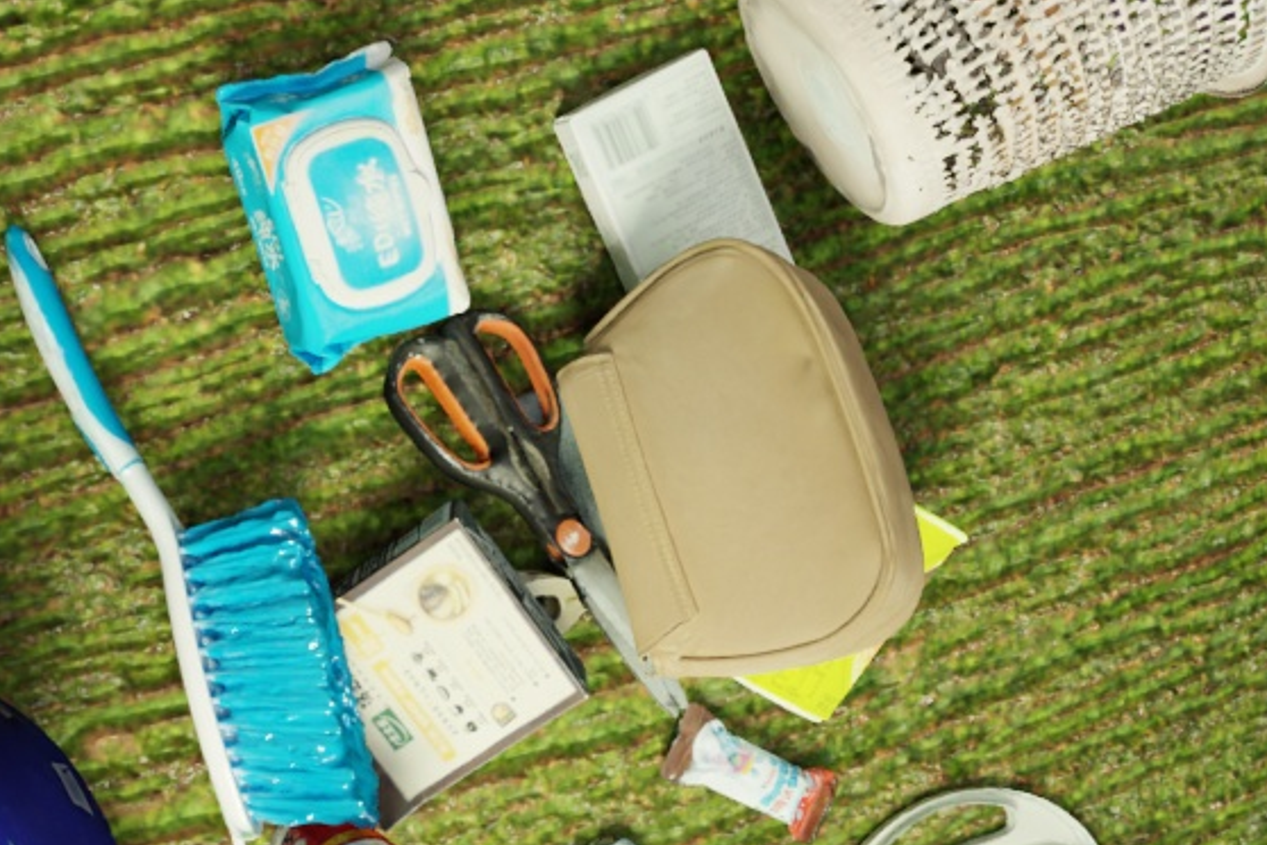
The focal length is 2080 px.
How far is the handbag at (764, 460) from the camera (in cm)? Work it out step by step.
Edges: (675, 257), (811, 665)
Actual span across the line of sight ~ 20.7 cm
Span in pixels = sqrt((811 - 675)**2 + (665 - 257)**2) = 430 px
Distance = focal length * actual span / span in pixels = 2080 * 20.7 / 430 = 100.1 cm
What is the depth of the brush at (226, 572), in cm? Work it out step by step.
Edges: (25, 231), (273, 827)
Actual span across the line of sight ~ 30.3 cm
Span in pixels = sqrt((273 - 25)**2 + (827 - 231)**2) = 646 px
Distance = focal length * actual span / span in pixels = 2080 * 30.3 / 646 = 97.6 cm
